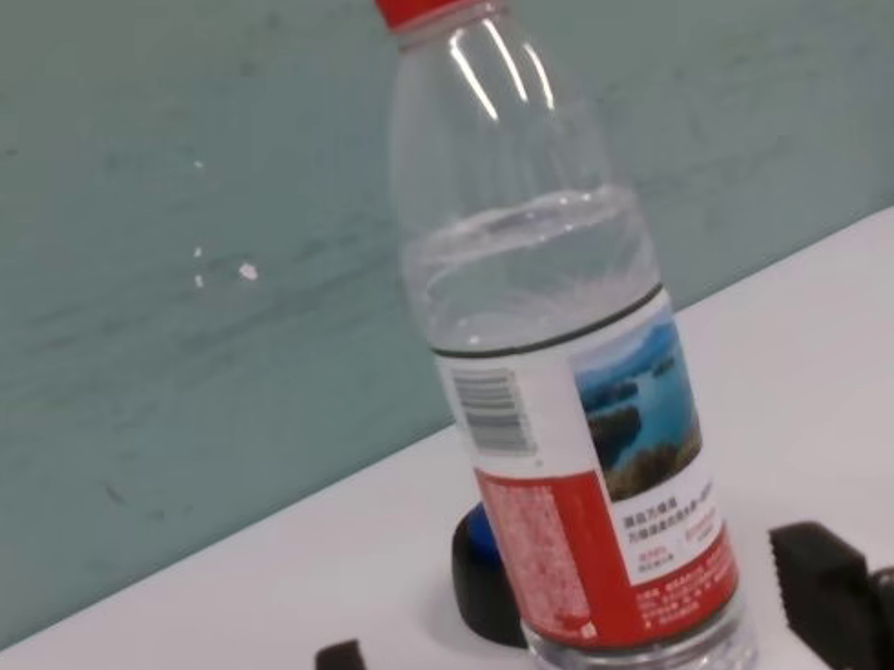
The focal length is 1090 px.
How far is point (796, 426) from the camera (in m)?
0.479
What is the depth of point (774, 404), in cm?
50.7
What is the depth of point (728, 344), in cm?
59.8
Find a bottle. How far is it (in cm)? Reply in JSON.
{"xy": [539, 298], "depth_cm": 27.2}
